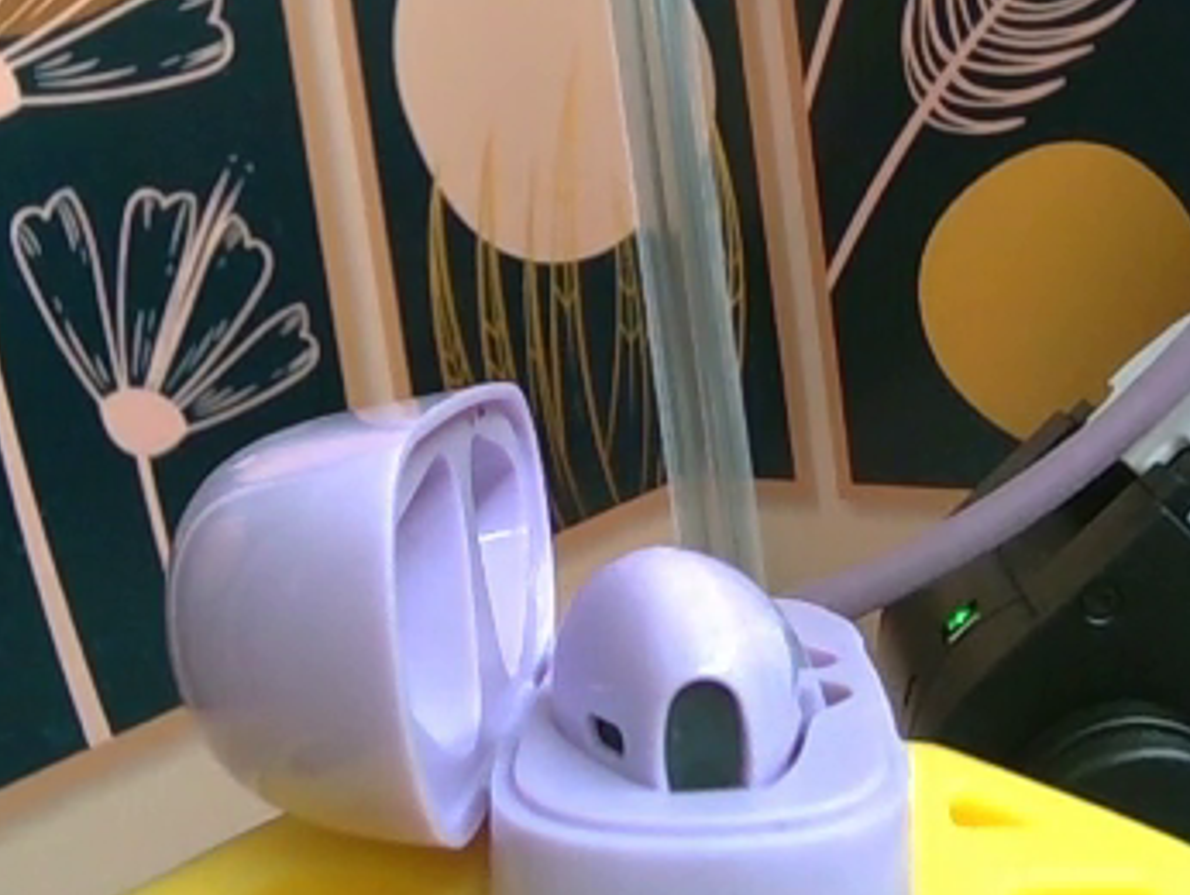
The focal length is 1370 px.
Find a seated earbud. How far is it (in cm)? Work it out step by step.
Position in the image: (675, 669)
Endpoints: (566, 616), (800, 733)
Size in the image = sqrt((800 - 566)**2 + (733 - 616)**2) = 262 px
Actual size ~ 1.3 cm
Depth = focal length * actual size / size in the image = 1370 * 1.3 / 262 = 6.8 cm
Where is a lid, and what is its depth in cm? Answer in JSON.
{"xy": [362, 583], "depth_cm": 6.6}
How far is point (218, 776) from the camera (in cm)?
64.4
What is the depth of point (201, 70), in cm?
64.9
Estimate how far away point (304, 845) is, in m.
0.075
